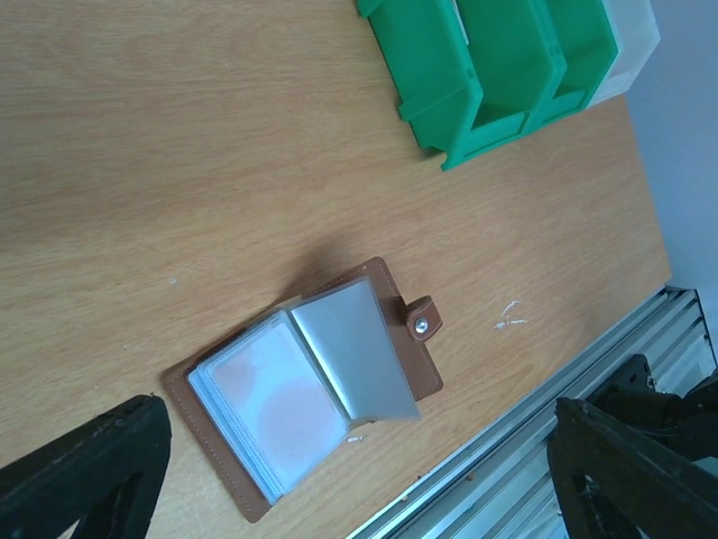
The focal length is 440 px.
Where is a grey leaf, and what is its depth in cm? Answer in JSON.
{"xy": [352, 353], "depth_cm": 27.9}
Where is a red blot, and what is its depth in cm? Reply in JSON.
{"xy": [270, 404], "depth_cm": 26.5}
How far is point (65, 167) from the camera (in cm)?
23.2
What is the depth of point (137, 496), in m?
0.083
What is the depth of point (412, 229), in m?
0.362
